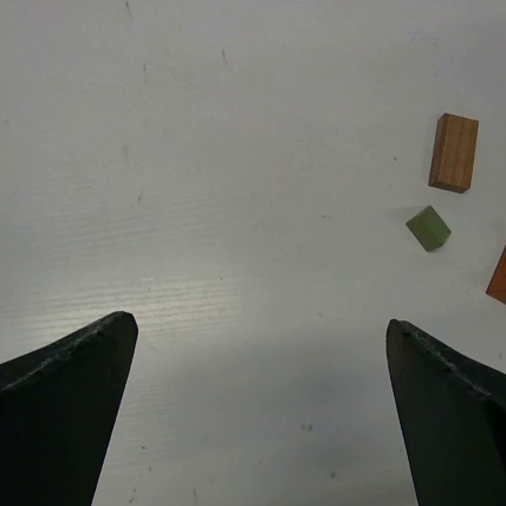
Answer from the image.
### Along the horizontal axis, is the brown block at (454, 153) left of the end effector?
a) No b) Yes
a

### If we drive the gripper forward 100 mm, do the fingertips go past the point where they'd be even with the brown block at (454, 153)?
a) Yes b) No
b

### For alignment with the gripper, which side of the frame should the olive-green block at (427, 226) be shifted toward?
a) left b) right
a

